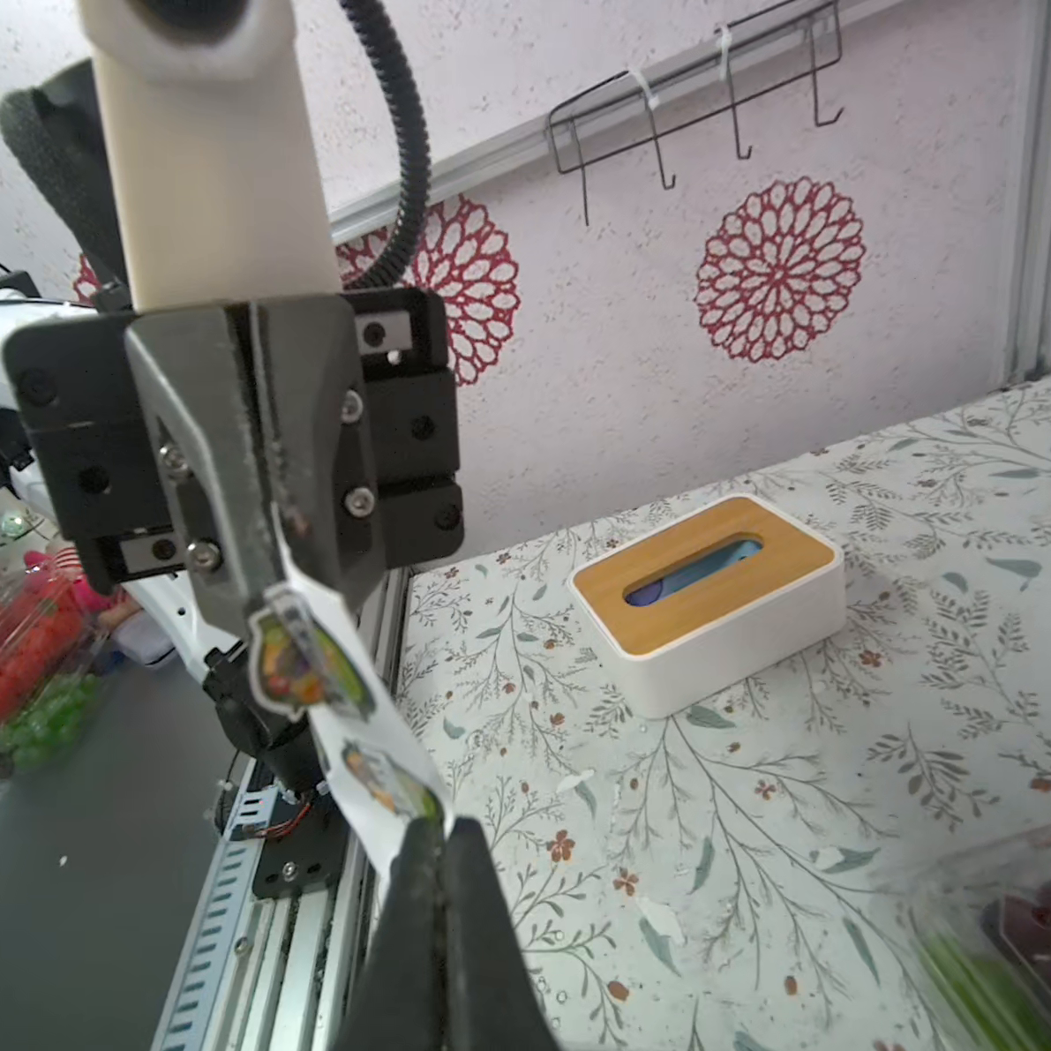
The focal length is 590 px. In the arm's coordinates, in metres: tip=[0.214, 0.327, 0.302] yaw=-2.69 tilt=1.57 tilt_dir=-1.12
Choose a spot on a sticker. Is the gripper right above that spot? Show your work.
Sticker: at (396, 792)
Spot straight below the gripper: (448, 856)
Error right in the picture: about -0.004 m
Error up in the picture: about 0.003 m
Picture right, in the arm's axes = (cos(yaw), sin(yaw)) = (cos(-2.69), sin(-2.69)) = (-0.900, -0.436)
Picture up, in the arm's axes = (-sin(yaw), cos(yaw)) = (0.436, -0.900)
Move = error right * picture right + error up * picture up = -0.004 * (-0.900, -0.436) + 0.003 * (0.436, -0.900) = (0.005, -0.001) m
Goal = tip + move = (0.214, 0.327) + (0.005, -0.001) = (0.219, 0.326) m
Distance to move = sqrt(0.005^2 + (-0.001)^2) = 0.005 m
Lined up (within 0.02 m)? 0.005 < 0.02, so yes
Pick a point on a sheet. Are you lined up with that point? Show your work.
Sheet: at (330, 699)
Spot straight below the gripper: (448, 856)
Error right in the picture: about -0.007 m
Error up in the picture: about 0.003 m
Picture right, in the arm's axes = (cos(yaw), sin(yaw)) = (cos(-2.69), sin(-2.69)) = (-0.900, -0.436)
Picture up, in the arm's axes = (-sin(yaw), cos(yaw)) = (0.436, -0.900)
Move = error right * picture right + error up * picture up = -0.007 * (-0.900, -0.436) + 0.003 * (0.436, -0.900) = (0.008, 0.000) m
Goal = tip + move = (0.214, 0.327) + (0.008, 0.000) = (0.222, 0.327) m
Distance to move = sqrt(0.008^2 + 0.000^2) = 0.008 m
Lined up (within 0.02 m)? 0.008 < 0.02, so yes
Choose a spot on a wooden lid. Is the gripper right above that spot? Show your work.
Wooden lid: at (705, 597)
Spot straight below the gripper: (448, 856)
Error right in the picture: about 0.128 m
Error up in the picture: about 0.310 m
Picture right, in the arm's axes = (cos(yaw), sin(yaw)) = (cos(-2.69), sin(-2.69)) = (-0.900, -0.436)
Picture up, in the arm's axes = (-sin(yaw), cos(yaw)) = (0.436, -0.900)
Move = error right * picture right + error up * picture up = 0.128 * (-0.900, -0.436) + 0.310 * (0.436, -0.900) = (0.020, -0.335) m
Goal = tip + move = (0.214, 0.327) + (0.020, -0.335) = (0.234, -0.008) m
Distance to move = sqrt(0.020^2 + (-0.335)^2) = 0.336 m
Lined up (within 0.02 m)? 0.336 >= 0.02, so no
